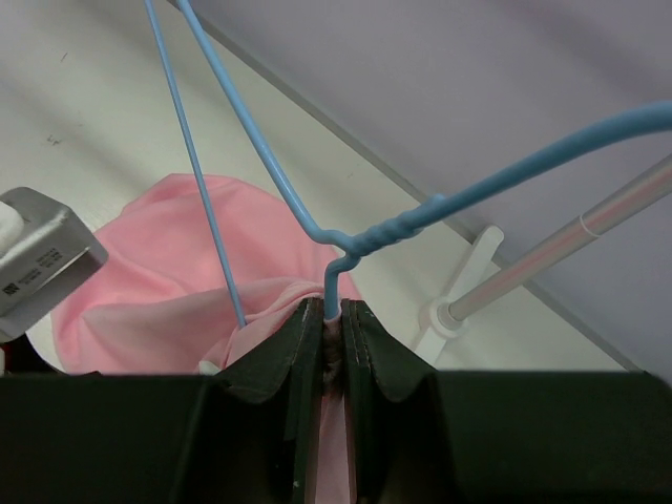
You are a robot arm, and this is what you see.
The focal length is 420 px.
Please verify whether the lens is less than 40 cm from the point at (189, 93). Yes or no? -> No
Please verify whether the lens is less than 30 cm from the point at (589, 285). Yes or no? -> No
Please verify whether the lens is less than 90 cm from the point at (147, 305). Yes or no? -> Yes
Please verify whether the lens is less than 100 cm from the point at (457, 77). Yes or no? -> Yes
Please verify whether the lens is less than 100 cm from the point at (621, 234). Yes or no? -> Yes
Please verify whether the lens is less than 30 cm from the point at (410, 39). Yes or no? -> No
